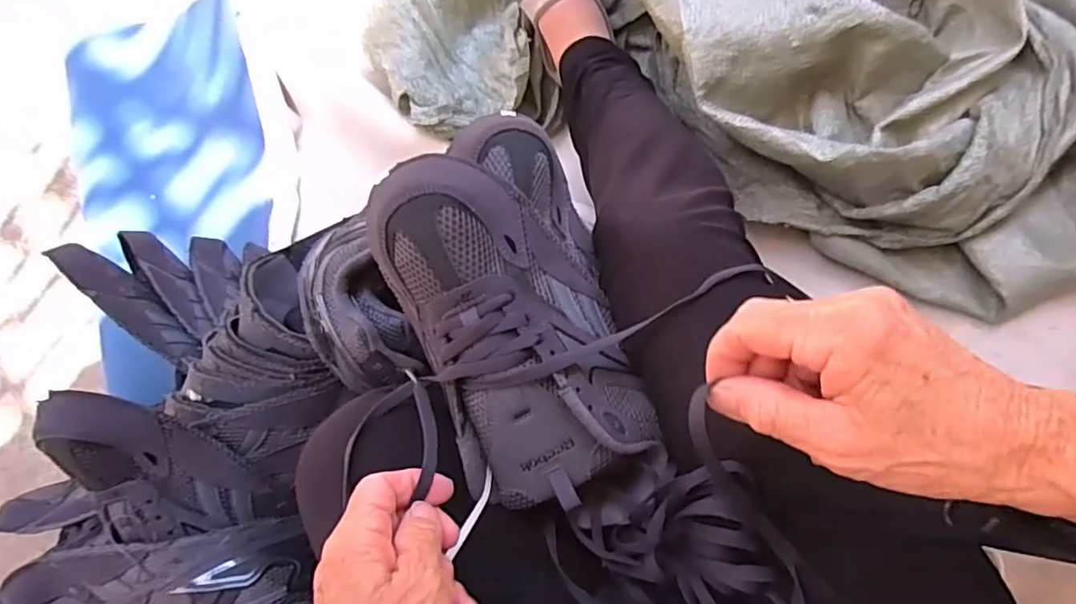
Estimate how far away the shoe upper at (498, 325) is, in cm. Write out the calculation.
Edge pixels: (433, 155), (576, 499)
Actual size ≈ 21.6 cm
Size in pixels = √((576 - 433)² + (499 - 155)²) = 373 px
Focal length ≈ 590 px
Depth = focal length × actual size / size in pixels = 590 × 21.6 / 373 = 34.2 cm
